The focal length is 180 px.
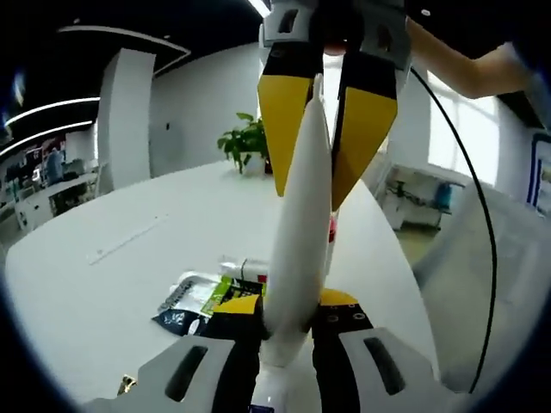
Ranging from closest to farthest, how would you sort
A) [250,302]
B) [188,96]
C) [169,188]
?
[250,302]
[169,188]
[188,96]

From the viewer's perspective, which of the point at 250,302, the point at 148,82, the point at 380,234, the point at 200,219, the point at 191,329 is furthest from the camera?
the point at 148,82

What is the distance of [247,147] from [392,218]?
203.2cm

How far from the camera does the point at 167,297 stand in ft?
0.631

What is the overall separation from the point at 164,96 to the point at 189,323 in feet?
12.295

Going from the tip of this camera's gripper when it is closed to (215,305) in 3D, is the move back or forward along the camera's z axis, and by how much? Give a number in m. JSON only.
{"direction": "forward", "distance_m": 0.070}

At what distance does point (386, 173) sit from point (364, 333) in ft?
7.929

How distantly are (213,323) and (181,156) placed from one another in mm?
3225

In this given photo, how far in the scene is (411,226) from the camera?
204.5cm

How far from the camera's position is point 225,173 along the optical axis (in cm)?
101.3

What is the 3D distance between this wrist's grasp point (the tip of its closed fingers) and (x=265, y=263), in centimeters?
12.9

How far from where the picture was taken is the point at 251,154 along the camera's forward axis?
90.3cm

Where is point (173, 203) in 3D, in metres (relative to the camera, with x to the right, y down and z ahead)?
(-0.346, -0.010, 0.527)

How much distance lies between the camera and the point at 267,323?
7.5 centimetres

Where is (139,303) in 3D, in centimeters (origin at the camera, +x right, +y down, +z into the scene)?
(-19.3, 13.3, 16.8)

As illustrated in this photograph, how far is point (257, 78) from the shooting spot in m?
2.083

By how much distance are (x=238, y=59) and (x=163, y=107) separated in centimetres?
163.2

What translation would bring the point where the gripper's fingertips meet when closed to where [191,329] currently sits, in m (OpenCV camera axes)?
(-0.096, 0.089, 0.029)

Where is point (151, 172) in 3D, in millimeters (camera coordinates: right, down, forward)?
(-2526, -678, 2941)

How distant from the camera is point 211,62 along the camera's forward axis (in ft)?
6.900

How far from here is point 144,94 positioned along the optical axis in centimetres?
177.4

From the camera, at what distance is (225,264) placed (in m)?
0.246

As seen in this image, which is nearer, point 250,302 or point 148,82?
point 250,302

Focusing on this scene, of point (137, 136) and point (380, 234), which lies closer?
point (380, 234)

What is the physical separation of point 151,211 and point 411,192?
2.515 m

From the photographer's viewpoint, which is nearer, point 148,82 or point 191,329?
point 191,329

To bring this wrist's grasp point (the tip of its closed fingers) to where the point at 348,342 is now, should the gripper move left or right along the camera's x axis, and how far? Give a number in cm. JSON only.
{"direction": "right", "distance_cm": 2.8}
